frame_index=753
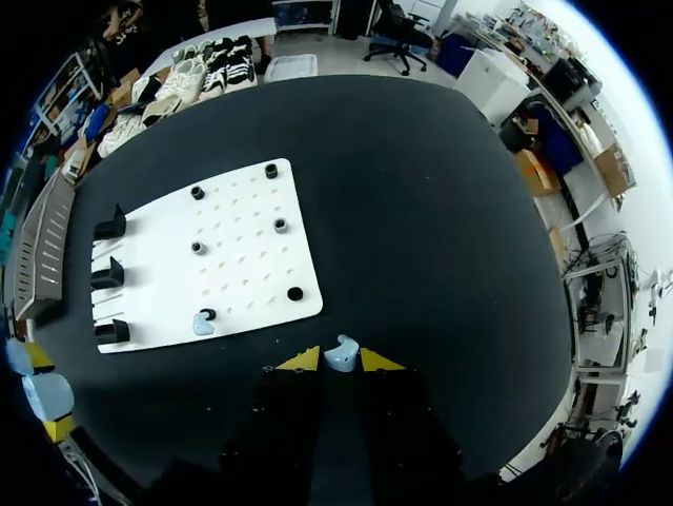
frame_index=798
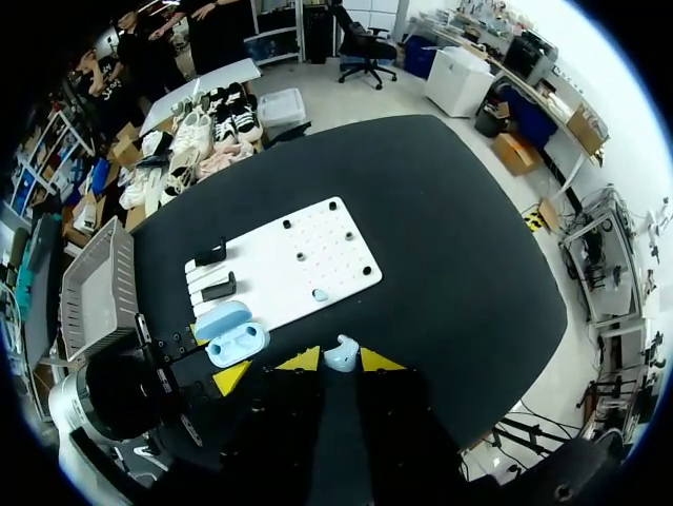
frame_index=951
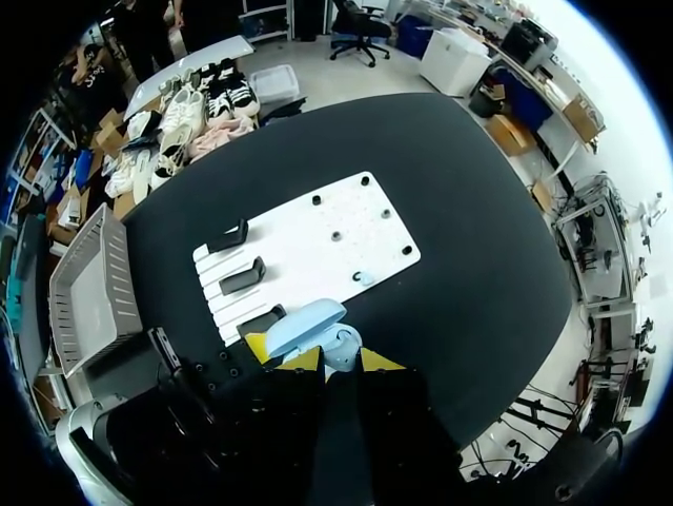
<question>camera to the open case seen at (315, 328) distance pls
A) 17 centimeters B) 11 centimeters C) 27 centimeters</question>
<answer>B</answer>
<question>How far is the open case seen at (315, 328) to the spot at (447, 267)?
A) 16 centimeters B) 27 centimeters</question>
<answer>B</answer>
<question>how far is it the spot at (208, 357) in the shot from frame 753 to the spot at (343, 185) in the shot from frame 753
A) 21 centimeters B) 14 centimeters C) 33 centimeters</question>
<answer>A</answer>
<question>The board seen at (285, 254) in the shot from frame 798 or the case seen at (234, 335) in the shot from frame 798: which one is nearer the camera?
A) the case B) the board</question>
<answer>A</answer>
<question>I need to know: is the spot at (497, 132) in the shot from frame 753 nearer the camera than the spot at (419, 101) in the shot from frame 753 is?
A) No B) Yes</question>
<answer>A</answer>
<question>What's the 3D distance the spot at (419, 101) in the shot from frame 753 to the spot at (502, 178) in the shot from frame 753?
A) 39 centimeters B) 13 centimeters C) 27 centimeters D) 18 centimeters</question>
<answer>D</answer>
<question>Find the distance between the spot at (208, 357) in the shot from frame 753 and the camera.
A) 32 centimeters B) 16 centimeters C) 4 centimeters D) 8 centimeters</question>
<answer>B</answer>
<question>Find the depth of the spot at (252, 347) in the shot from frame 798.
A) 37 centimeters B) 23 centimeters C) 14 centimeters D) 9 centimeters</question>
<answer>C</answer>
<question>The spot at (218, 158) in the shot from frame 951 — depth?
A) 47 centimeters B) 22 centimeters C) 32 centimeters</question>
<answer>C</answer>
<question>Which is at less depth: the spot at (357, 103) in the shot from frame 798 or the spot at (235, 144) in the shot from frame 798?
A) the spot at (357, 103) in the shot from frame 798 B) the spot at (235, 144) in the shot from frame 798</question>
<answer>B</answer>
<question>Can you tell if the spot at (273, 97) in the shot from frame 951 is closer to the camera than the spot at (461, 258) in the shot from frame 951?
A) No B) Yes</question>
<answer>A</answer>
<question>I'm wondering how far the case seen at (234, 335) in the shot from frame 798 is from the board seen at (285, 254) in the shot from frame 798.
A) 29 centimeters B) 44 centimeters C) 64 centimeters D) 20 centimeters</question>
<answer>D</answer>
